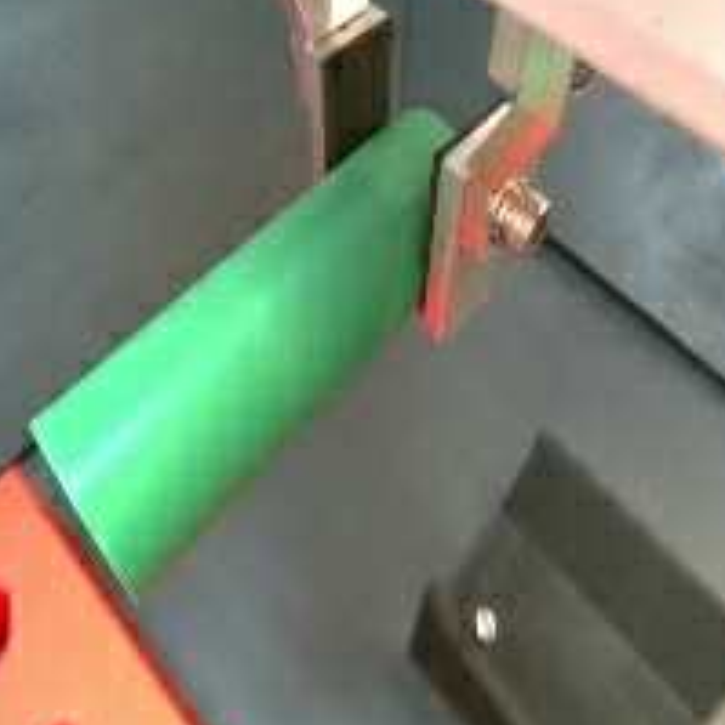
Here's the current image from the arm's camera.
<question>Compare the green round peg @ (234, 369) with the fixture @ (599, 624): which one is closer to the camera?
[a] the green round peg
[b] the fixture</question>
<answer>[a] the green round peg</answer>
<question>Of the point at (96, 355) and the point at (388, 267), is the latter farther from the camera?
[a] Yes
[b] No</question>
<answer>[b] No</answer>
<question>What distance is the point at (380, 100) from the camera at?
[a] 7.6 cm
[b] 15.9 cm
[c] 70.1 cm
[d] 33.4 cm</question>
<answer>[b] 15.9 cm</answer>
<question>which of the point at (453, 311) and the point at (315, 719) does the camera see from farther away
[a] the point at (315, 719)
[b] the point at (453, 311)</question>
<answer>[a] the point at (315, 719)</answer>
<question>What depth does the camera see the point at (377, 165) at?
[a] 135.3 cm
[b] 14.4 cm
[c] 64.1 cm
[d] 30.4 cm</question>
<answer>[b] 14.4 cm</answer>
